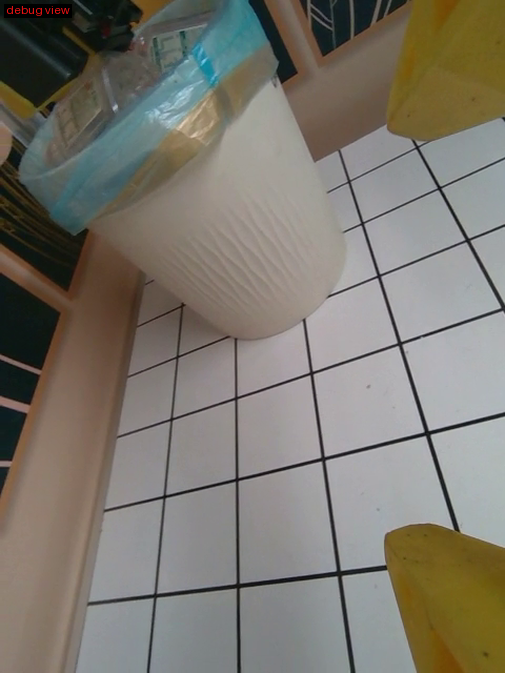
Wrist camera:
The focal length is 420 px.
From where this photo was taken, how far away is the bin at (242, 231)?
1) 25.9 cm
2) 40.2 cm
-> 2
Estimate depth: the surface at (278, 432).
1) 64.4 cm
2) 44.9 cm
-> 2
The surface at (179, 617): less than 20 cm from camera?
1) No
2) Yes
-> 1
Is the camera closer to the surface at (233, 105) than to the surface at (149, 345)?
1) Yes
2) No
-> 1
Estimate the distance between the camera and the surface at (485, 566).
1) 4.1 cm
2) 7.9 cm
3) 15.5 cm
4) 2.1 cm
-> 2
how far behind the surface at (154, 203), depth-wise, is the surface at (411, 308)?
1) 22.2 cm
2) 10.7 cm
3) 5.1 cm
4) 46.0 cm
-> 2
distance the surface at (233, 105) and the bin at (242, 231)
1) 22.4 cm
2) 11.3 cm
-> 2
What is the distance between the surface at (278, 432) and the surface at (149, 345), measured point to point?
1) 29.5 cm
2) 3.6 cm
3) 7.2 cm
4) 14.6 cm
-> 1
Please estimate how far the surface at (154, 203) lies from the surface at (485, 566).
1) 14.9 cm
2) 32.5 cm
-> 2
